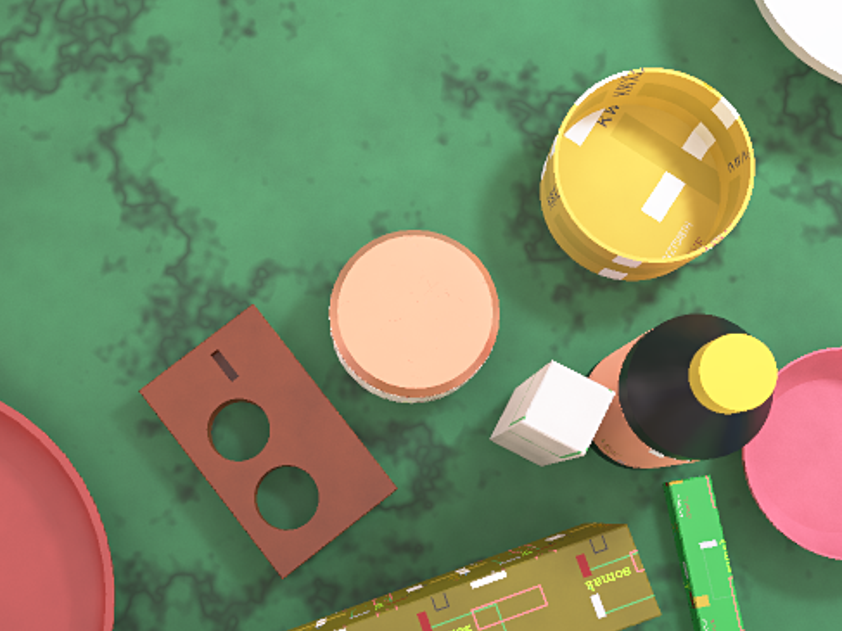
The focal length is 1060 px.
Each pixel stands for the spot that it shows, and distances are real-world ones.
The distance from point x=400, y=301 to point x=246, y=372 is 0.086 meters.
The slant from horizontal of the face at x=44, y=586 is 0 deg.
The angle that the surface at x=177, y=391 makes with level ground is 0 deg.
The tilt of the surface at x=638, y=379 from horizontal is 58 deg.
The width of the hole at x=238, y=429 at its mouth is 0.032 meters.
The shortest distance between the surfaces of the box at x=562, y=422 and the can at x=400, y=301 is 0.022 meters.
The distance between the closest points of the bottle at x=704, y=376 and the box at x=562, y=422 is 0.005 meters.
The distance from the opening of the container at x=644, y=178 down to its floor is 0.039 meters.
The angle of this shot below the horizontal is 79 deg.
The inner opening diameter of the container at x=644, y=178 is 0.095 meters.
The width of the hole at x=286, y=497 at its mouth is 0.033 meters.
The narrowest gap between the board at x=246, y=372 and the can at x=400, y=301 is 0.017 meters.
